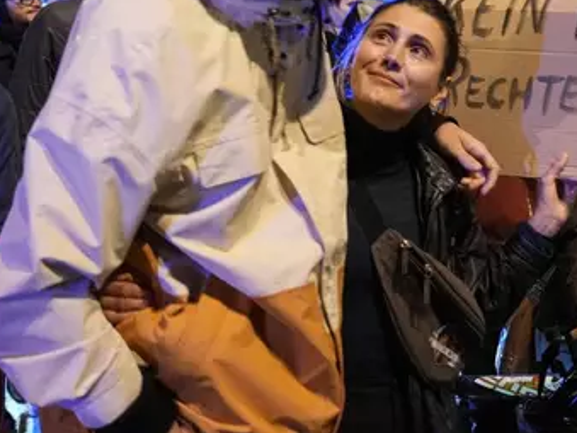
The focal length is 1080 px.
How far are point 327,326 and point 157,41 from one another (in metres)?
0.63

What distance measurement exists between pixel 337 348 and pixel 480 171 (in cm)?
83

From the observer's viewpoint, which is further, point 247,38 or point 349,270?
point 349,270

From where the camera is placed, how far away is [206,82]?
5.76ft

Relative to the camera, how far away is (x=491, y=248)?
113 inches

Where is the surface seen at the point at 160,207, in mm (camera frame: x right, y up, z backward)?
(-216, 16, -1840)

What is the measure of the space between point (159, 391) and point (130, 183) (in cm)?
41

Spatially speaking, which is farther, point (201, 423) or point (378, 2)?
point (378, 2)

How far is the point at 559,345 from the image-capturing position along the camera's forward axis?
11.9ft

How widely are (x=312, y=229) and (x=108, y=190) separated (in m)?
0.41

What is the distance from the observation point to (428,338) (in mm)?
2498

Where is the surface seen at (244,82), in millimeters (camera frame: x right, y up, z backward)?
(-75, 227, -1837)

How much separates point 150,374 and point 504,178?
1789 mm

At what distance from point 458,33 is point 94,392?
1.72 m

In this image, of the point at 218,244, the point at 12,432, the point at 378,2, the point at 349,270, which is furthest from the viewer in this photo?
the point at 12,432

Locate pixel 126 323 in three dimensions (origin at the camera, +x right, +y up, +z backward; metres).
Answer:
(-0.28, -0.18, -1.89)

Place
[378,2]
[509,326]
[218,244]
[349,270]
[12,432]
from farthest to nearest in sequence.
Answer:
[12,432]
[509,326]
[378,2]
[349,270]
[218,244]

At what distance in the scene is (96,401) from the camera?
5.79ft

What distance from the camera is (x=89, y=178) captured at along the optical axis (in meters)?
1.68

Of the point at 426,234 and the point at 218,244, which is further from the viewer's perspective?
the point at 426,234

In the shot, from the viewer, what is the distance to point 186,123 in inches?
67.8

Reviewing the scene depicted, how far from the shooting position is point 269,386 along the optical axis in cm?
191

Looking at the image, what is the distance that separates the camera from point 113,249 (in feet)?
5.71
